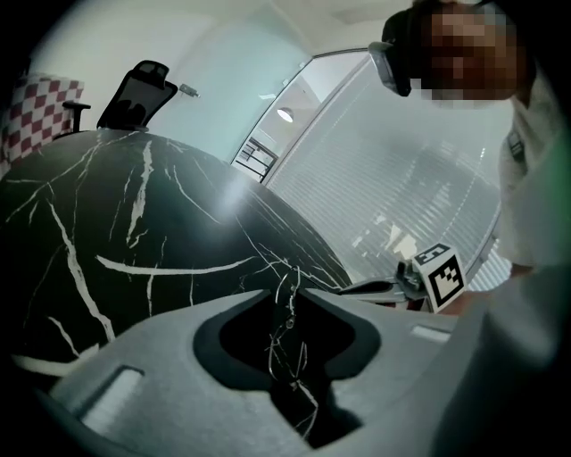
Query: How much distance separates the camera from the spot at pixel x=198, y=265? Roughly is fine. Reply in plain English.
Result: Measured from the camera, the spot at pixel x=198, y=265 is 12 cm away.
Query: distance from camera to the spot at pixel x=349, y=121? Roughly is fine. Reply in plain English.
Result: From the look of it, the spot at pixel x=349, y=121 is 65 cm from the camera.
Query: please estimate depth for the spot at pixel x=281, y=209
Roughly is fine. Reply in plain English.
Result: The distance from the camera to the spot at pixel x=281, y=209 is 52 cm.
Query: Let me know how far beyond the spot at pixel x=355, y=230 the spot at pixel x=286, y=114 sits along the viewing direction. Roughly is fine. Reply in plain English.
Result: The depth of the spot at pixel x=286, y=114 minus the depth of the spot at pixel x=355, y=230 comes out to 198 cm.
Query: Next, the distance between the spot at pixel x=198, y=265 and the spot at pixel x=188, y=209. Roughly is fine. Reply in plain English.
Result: The real-world distance between the spot at pixel x=198, y=265 and the spot at pixel x=188, y=209 is approximately 10 cm.
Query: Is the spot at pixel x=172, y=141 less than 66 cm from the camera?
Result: Yep
